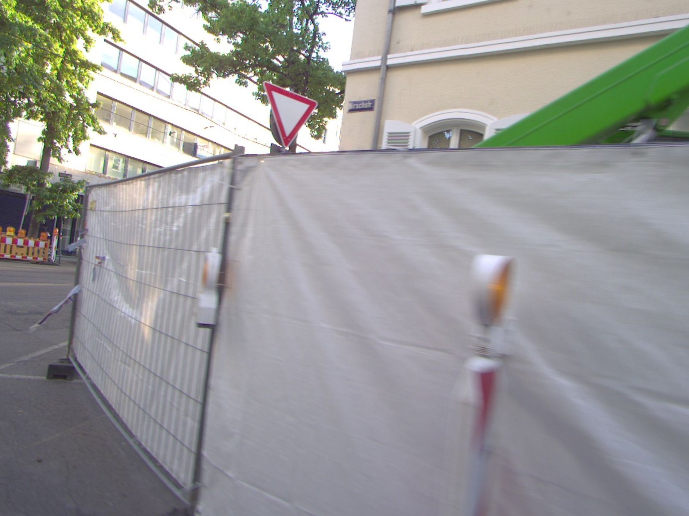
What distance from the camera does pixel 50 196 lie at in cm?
2046

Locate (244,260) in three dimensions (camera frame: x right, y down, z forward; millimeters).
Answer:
(-489, 13, 2111)

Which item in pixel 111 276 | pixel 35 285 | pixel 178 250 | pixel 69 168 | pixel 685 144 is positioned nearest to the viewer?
pixel 685 144

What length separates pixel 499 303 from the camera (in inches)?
49.2

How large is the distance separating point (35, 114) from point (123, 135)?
15.9 ft

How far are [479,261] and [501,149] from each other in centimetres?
37

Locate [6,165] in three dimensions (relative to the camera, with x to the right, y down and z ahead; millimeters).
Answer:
(-14718, -3859, 19338)

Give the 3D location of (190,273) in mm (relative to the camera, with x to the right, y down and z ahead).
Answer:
(-903, 90, 2551)

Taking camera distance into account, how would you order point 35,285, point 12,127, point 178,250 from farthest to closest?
point 12,127
point 35,285
point 178,250

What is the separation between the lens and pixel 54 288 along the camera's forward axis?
12.3 metres

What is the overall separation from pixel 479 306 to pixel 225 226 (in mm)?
1441

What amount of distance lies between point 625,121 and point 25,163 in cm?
2895

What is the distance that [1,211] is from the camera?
23.2 metres

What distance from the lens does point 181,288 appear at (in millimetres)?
2645

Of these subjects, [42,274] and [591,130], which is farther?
[42,274]

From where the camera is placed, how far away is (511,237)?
1262mm

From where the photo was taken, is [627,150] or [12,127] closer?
[627,150]

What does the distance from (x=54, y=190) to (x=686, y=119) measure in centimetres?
2398

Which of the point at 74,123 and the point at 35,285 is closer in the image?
the point at 35,285

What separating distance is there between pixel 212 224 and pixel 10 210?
27.3m

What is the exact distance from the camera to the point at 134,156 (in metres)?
28.7

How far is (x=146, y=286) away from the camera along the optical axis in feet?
10.2

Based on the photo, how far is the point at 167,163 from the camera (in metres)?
30.7
